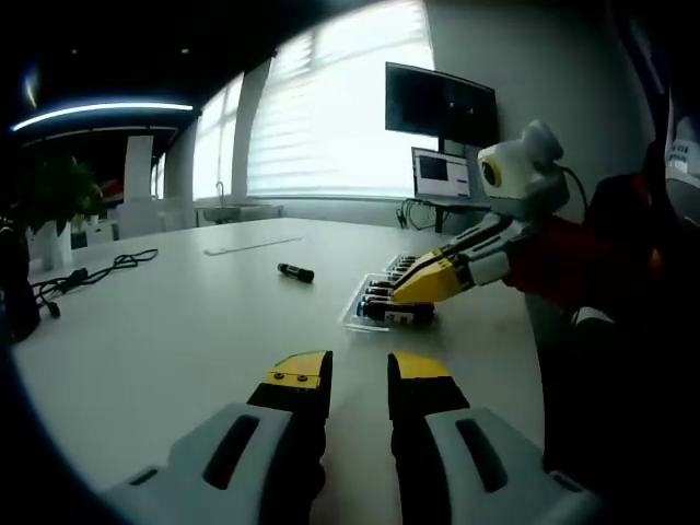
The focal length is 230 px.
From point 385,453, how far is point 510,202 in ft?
0.676

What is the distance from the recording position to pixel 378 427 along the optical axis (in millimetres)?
113

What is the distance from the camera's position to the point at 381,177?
1572 millimetres

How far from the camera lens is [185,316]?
242 mm

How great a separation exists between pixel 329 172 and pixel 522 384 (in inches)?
73.93

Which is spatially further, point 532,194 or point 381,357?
point 381,357

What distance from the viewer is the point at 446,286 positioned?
17.6 cm

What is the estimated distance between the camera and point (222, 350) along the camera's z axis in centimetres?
18.3

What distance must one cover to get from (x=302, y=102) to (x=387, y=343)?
2.269 m

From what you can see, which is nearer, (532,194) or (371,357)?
(532,194)

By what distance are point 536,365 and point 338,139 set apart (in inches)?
74.48

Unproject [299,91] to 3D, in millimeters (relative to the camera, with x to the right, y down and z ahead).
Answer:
(-552, -1669, 1722)

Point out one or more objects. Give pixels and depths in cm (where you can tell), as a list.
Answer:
- laptop (441, 176)
- dark monitor (441, 106): 101.6 cm

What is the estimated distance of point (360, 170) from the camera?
5.364ft

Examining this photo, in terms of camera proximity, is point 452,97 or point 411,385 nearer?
point 411,385

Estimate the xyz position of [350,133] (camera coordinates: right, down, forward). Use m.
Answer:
(-0.045, -1.012, 1.594)

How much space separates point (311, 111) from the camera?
1712 millimetres

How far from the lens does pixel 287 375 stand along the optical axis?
91 millimetres
